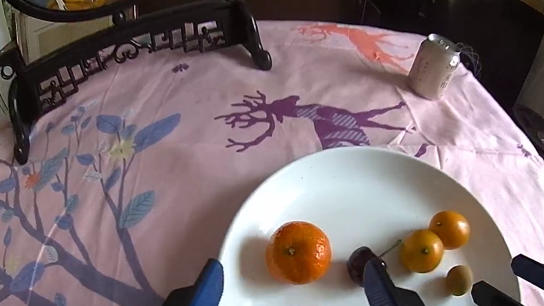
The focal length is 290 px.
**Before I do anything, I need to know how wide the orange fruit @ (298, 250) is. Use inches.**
1.8in.

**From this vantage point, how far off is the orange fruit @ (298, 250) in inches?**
7.4in.

